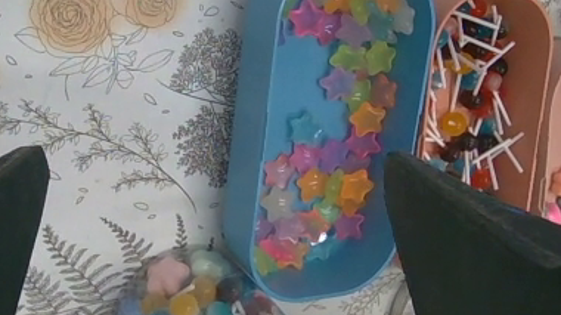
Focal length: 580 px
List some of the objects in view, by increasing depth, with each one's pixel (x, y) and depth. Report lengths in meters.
- star-shaped bead: [350, 31]; 0.325 m
- star-shaped bead: [349, 58]; 0.336 m
- star-shaped bead: [303, 129]; 0.338 m
- star-shaped bead: [380, 58]; 0.339 m
- star-shaped bead: [278, 172]; 0.340 m
- star-shaped bead: [337, 85]; 0.340 m
- star-shaped bead: [278, 203]; 0.342 m
- star-shaped bead: [383, 90]; 0.343 m
- star-shaped bead: [303, 157]; 0.345 m
- star-shaped bead: [366, 119]; 0.348 m
- star-shaped bead: [312, 184]; 0.350 m
- star-shaped bead: [332, 153]; 0.350 m
- star-shaped bead: [365, 145]; 0.354 m
- star-shaped bead: [347, 227]; 0.362 m

